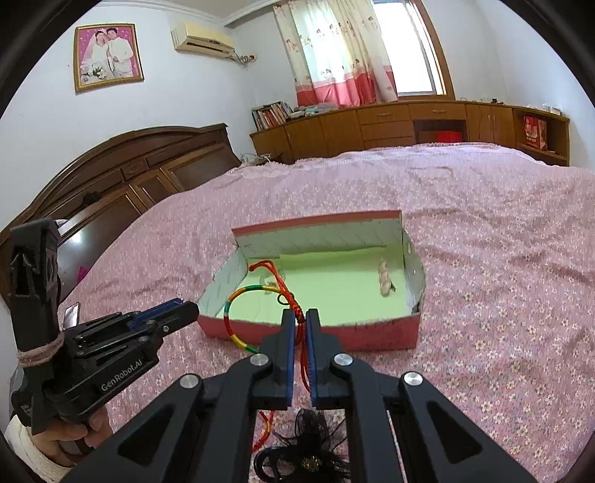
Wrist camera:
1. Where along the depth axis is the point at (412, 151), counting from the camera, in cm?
93.1 centimeters, roughly.
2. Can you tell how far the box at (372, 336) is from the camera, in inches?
7.8 inches.
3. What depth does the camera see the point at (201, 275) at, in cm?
The camera is 42.3 centimeters from the point at (201, 275).
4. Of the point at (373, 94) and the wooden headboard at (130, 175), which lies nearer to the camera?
Going with the wooden headboard at (130, 175).
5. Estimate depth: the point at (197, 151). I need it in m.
It's about 1.405 meters away.
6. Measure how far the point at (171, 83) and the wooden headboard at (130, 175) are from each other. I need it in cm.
Just about 88.3 centimeters.
